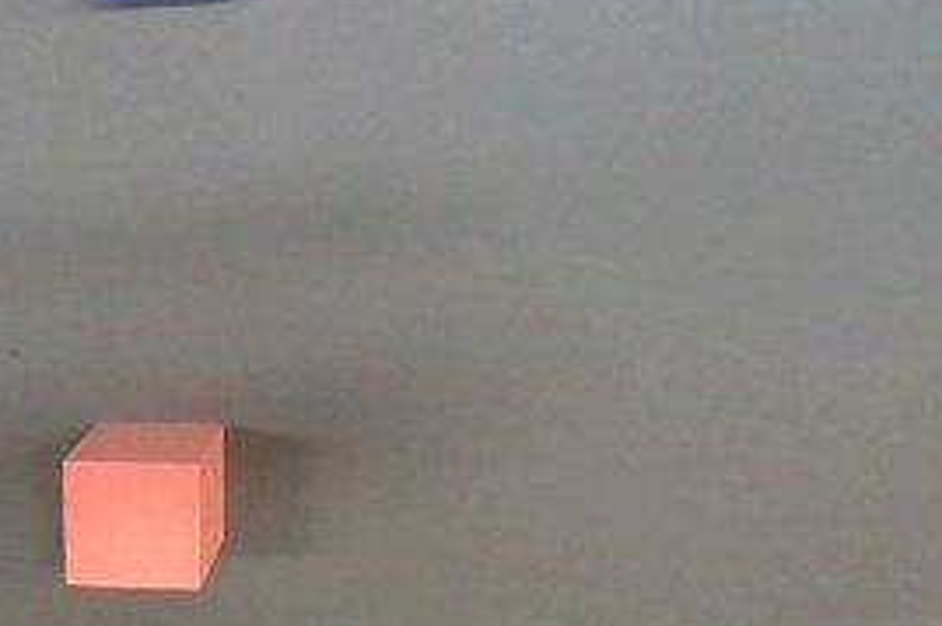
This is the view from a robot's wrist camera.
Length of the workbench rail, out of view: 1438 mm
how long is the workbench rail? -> 1438 mm
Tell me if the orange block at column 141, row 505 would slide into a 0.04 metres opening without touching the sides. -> no
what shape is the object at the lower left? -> A cube
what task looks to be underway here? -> It isn't clear, but it may be approaching a block to pick it up.
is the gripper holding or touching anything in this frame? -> Nothing visible
